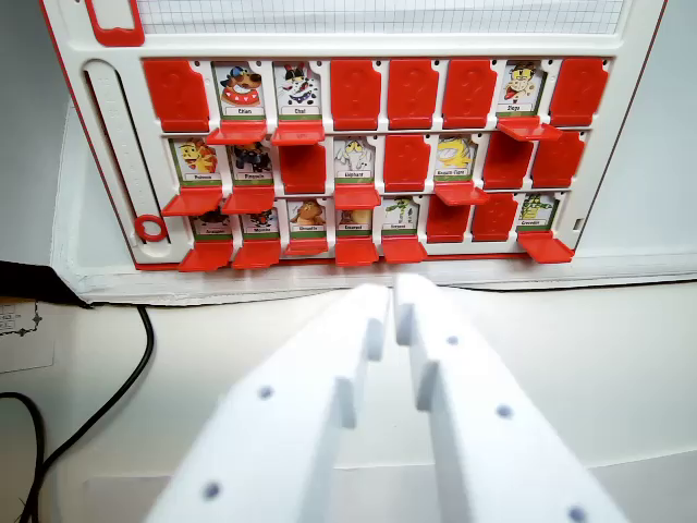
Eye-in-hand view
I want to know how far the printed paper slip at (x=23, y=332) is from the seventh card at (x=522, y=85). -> 0.370 meters
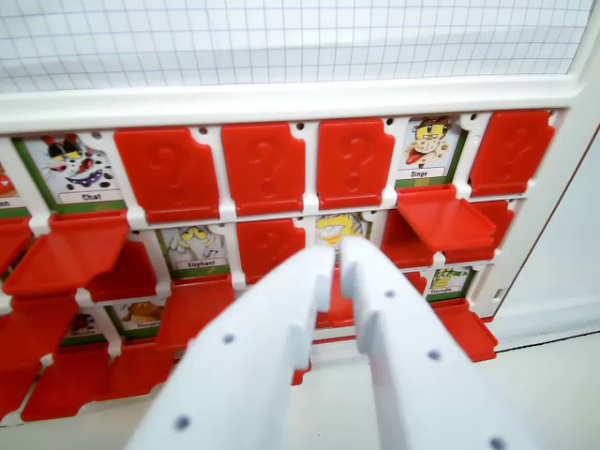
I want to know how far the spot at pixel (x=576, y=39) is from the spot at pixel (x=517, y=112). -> 0.028 meters
